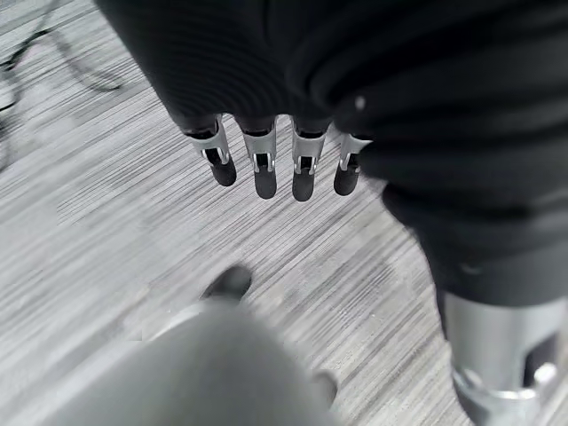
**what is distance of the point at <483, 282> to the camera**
~0.067 metres

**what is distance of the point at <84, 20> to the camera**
~0.680 metres

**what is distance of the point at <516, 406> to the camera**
~0.102 metres

